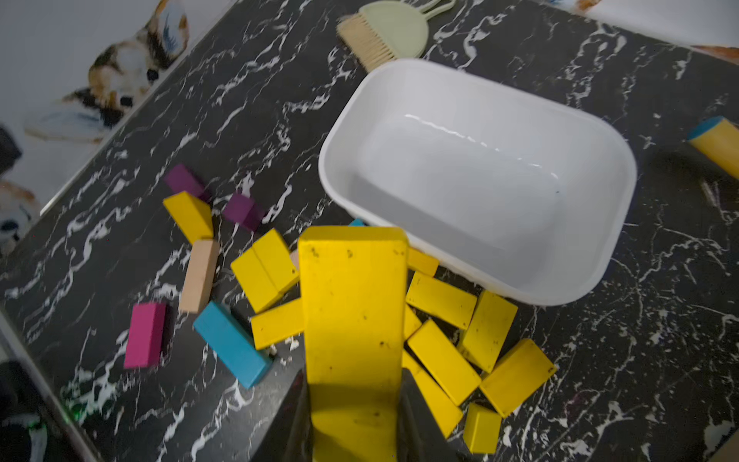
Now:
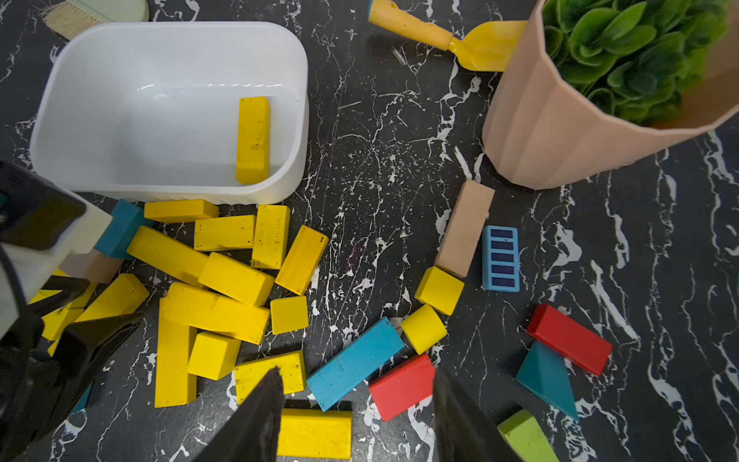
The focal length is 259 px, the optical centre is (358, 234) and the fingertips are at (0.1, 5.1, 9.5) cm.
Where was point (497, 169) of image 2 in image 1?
out of view
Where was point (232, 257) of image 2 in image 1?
[446, 335]
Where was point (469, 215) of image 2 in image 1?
out of view
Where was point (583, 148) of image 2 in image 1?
out of view
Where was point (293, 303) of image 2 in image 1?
[490, 421]
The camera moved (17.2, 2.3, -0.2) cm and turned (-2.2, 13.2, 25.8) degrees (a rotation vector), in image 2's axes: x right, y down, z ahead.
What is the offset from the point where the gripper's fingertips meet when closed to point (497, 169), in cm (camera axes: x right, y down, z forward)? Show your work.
Same point in image 1: out of view, so can't triangulate
Depth ≈ 27.0 cm
Right of the camera ≈ 14.5 cm
Down from the camera ≈ -6.3 cm
Offset = (right, down, depth) - fingertips = (14.5, -6.3, 27.0) - (0.1, 5.1, 9.5) = (14.4, -11.4, 17.5) cm
Would closing now pinch that exact spot? no
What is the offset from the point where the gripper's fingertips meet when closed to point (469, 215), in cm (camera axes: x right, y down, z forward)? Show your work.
Same point in image 1: out of view, so can't triangulate
Depth ≈ 25.6 cm
Right of the camera = (x - centre x) * depth / focal length = (469 - 358) * 25.6 / 259 = 11.0 cm
Down from the camera = (y - centre y) * depth / focal length = (215 - 234) * 25.6 / 259 = -1.9 cm
Offset = (right, down, depth) - fingertips = (11.0, -1.9, 25.6) - (0.1, 5.1, 9.5) = (10.9, -7.0, 16.1) cm
Would closing now pinch that exact spot? no
